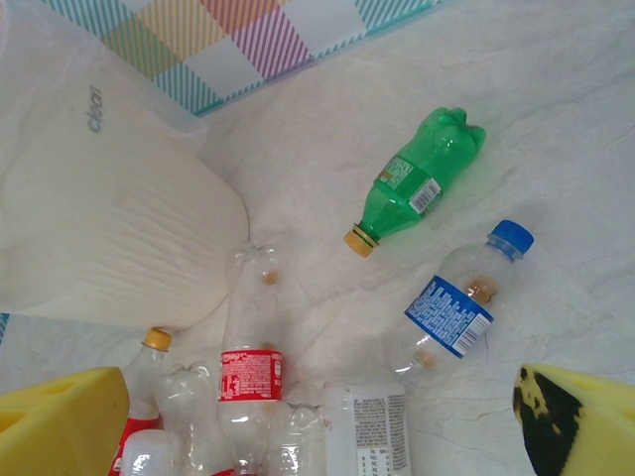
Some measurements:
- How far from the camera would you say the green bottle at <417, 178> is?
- Roughly 34.9 cm.
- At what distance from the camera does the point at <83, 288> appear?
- Roughly 32.0 cm.
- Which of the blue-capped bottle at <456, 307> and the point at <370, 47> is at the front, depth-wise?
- The blue-capped bottle at <456, 307>.
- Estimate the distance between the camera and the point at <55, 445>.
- The camera is 6.9 cm from the point at <55, 445>.
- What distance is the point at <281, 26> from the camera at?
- It's about 53.6 cm away.
